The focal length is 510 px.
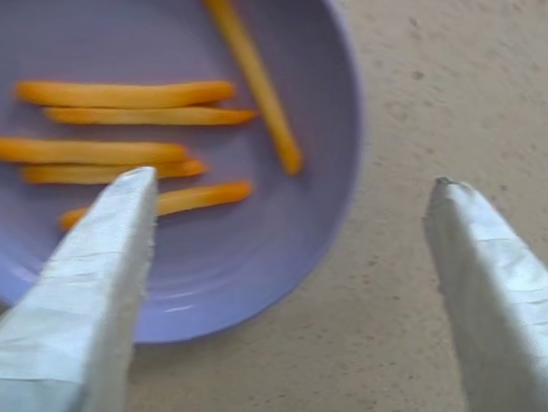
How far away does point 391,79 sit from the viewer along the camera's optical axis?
217 millimetres

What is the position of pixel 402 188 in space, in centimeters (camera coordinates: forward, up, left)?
(23.7, 0.8, -5.9)

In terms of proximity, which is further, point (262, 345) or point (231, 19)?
point (262, 345)

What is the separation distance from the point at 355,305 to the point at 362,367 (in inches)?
1.66

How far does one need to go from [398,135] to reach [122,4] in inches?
5.01

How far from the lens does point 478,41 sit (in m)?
0.211

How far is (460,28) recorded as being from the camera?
20.9 cm

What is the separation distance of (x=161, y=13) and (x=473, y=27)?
125 mm

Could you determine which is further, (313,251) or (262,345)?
(262,345)

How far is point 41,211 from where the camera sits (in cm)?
23.1

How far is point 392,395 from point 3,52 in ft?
0.858

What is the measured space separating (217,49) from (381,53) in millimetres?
68

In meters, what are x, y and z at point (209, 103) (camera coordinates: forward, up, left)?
(0.214, 0.044, 0.028)

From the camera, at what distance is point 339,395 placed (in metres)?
0.288

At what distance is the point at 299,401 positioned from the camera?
0.289 meters

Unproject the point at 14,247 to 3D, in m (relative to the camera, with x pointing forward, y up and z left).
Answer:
(0.234, -0.020, 0.125)

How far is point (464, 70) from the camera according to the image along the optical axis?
216mm

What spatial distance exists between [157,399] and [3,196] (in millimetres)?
143

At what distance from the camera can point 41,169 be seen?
22.3 centimetres

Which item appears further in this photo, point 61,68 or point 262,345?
point 262,345

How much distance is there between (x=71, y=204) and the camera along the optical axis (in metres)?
0.231
